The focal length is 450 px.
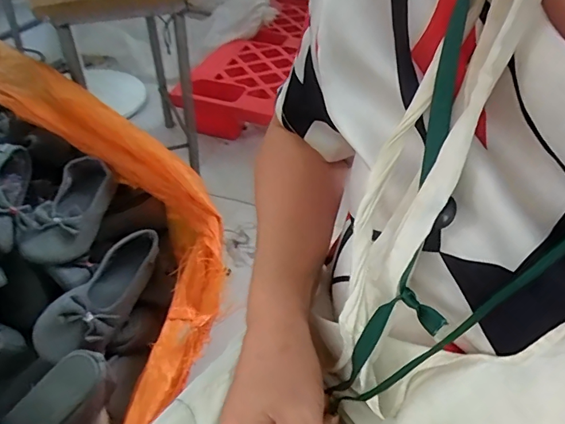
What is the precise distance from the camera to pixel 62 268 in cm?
69.1

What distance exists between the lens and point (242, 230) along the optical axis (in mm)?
1111

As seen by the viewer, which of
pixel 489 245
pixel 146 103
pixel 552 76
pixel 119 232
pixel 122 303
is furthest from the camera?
pixel 146 103

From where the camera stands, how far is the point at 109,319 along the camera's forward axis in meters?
0.639

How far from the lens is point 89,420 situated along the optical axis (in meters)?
0.600

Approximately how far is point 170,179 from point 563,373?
0.695m

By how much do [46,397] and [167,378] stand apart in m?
0.175

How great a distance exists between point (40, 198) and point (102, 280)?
274 millimetres

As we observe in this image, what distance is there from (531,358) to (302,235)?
19.1 cm

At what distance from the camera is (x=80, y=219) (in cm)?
70.9

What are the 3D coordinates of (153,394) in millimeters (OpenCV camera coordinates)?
(-146, 208, 513)

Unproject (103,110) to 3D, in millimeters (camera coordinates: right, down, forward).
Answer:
(-333, -188, 838)

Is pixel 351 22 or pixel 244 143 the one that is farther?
pixel 244 143

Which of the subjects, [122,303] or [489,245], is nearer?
[489,245]

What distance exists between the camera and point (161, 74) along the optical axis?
125.6 cm

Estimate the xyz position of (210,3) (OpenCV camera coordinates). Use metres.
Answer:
(-0.264, -0.766, 1.659)

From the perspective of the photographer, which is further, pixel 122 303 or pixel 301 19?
pixel 301 19

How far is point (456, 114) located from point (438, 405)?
0.150 metres

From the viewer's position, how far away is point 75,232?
0.705 meters

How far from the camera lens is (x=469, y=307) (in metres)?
0.209

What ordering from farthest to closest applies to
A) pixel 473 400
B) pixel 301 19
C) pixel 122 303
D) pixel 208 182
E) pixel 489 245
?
pixel 301 19 → pixel 208 182 → pixel 122 303 → pixel 473 400 → pixel 489 245

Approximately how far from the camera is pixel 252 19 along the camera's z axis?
5.323ft

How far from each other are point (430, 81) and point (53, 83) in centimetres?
89.6
